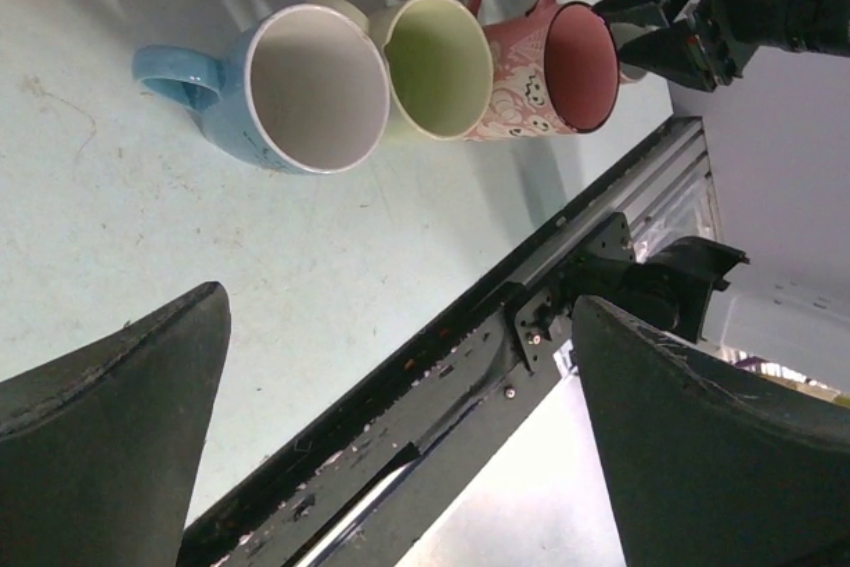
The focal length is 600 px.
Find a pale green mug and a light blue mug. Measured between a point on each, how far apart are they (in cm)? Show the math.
Pale green mug: at (428, 36), depth: about 39.8 cm
Light blue mug: at (290, 101), depth: about 35.4 cm
Gap in the image plane: about 10.0 cm
Depth gap = 39.8 - 35.4 = 4.4 cm
Total distance = sqrt(gap in the image plane^2 + depth gap^2) = sqrt(10.0^2 + 4.4^2) = 10.9 cm
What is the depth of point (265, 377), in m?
0.40
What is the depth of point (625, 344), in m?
0.11
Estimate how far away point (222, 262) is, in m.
0.37
